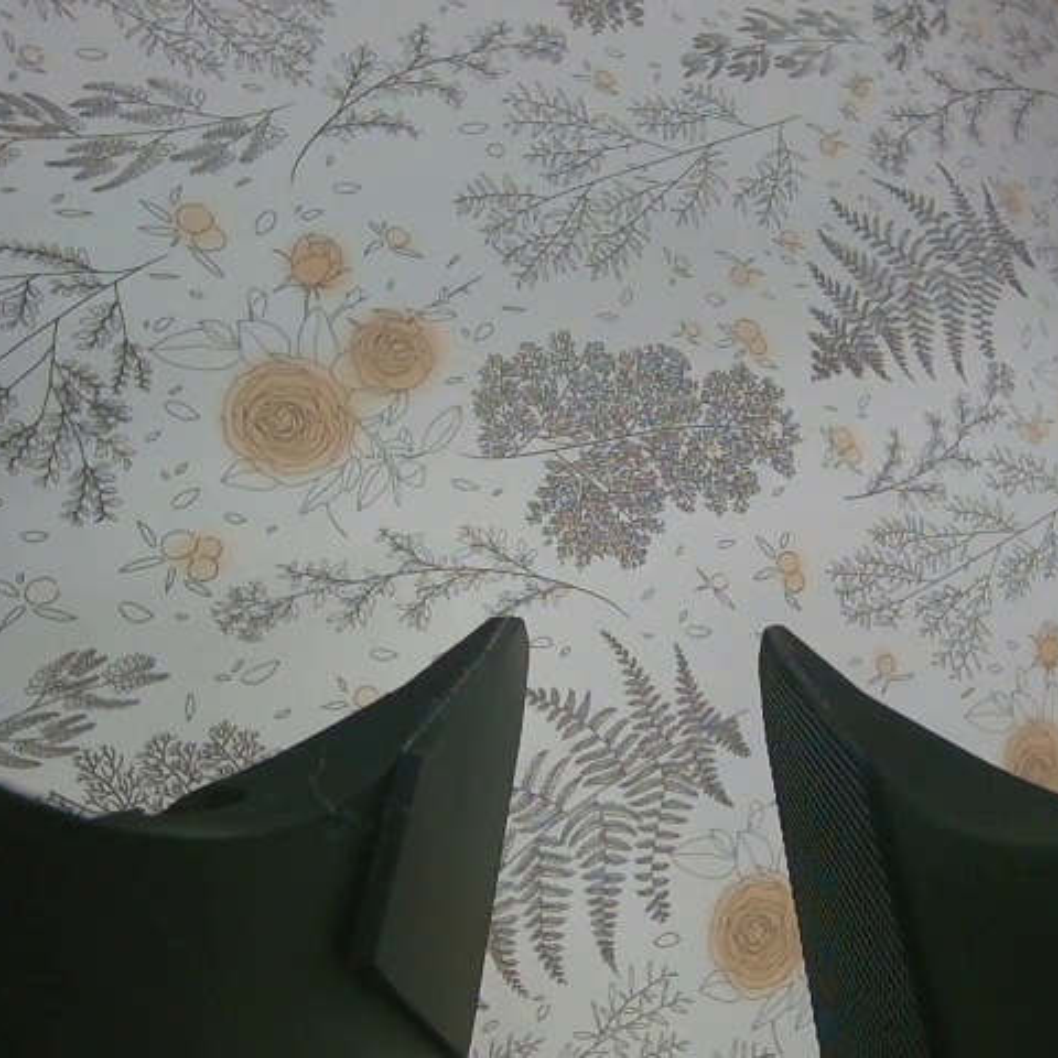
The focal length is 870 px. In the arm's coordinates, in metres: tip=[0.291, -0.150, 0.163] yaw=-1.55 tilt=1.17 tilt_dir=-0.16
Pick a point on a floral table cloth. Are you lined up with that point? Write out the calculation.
Floral table cloth: pixel (913, 331)
Spot straight below the gripper: (459, 695)
Error right in the picture: about 0.192 m
Error up in the picture: about 0.167 m
Picture right, in the arm's axes = (cos(yaw), sin(yaw)) = (cos(-1.55), sin(-1.55)) = (0.021, -1.000)
Picture up, in the arm's axes = (-sin(yaw), cos(yaw)) = (1.000, 0.021)
Move = error right * picture right + error up * picture up = 0.192 * (0.021, -1.000) + 0.167 * (1.000, 0.021) = (0.171, -0.188) m
Goal = tip + move = (0.291, -0.150) + (0.171, -0.188) = (0.462, -0.338) m
Distance to move = sqrt(0.171^2 + (-0.188)^2) = 0.254 m
Lined up (within 0.02 m)? 0.254 >= 0.02, so no
